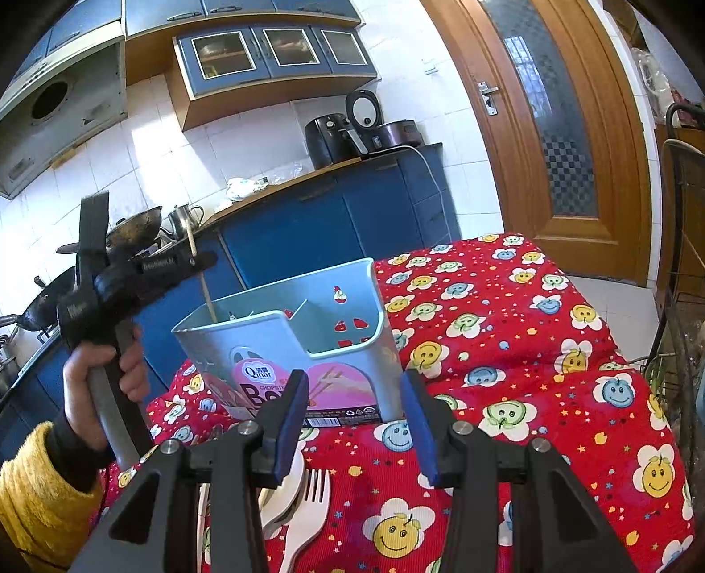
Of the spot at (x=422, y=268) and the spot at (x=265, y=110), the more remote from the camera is the spot at (x=265, y=110).
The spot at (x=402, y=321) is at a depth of 29 cm.
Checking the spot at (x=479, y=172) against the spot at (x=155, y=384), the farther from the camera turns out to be the spot at (x=479, y=172).
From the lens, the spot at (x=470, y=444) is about 6 cm away.
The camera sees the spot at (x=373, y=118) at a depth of 143 cm.
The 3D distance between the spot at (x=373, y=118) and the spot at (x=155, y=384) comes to 168 cm.
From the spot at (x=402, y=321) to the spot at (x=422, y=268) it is 13 cm.
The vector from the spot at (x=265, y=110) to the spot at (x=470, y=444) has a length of 161 cm.
